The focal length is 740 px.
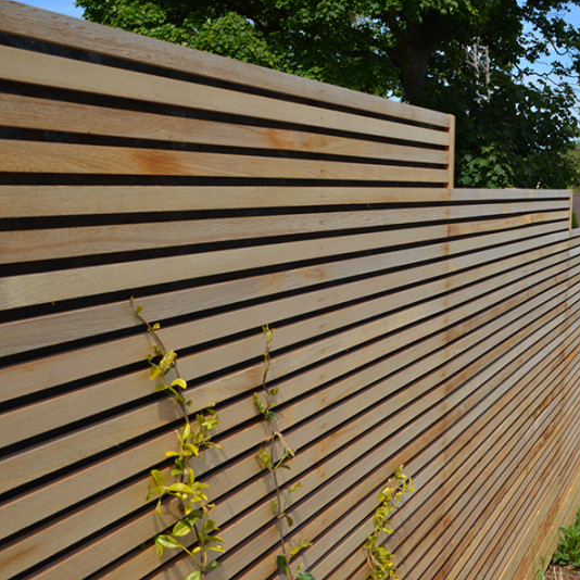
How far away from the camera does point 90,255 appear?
145cm

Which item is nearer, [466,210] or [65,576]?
[65,576]

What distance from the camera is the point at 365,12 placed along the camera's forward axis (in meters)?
14.0

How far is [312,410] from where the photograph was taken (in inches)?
86.6

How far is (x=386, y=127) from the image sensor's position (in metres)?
2.63

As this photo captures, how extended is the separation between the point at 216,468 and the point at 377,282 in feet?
3.39

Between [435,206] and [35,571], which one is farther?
[435,206]

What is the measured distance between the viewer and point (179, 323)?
5.51ft

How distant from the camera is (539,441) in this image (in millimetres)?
4820

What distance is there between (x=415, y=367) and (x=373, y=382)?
1.27 ft

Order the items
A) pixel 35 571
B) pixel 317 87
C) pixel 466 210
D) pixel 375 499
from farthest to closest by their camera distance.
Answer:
pixel 466 210 → pixel 375 499 → pixel 317 87 → pixel 35 571

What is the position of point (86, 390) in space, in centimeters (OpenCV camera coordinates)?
(-39, 19, 142)

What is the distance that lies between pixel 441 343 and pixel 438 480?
1.93ft

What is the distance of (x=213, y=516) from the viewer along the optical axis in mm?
1776

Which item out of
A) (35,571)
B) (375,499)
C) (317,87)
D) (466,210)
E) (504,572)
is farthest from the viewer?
(504,572)

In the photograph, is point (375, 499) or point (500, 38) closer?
point (375, 499)

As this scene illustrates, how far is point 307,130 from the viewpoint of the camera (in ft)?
7.14

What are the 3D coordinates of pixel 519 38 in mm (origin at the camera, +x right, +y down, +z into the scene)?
(5588, -6113, 18021)

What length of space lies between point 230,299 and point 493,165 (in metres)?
13.9

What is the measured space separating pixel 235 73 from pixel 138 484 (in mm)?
1005

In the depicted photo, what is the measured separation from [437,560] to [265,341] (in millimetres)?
1747

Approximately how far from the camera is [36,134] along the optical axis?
1351mm

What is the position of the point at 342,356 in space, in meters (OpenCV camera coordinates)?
(0.17, 0.21, 2.38)
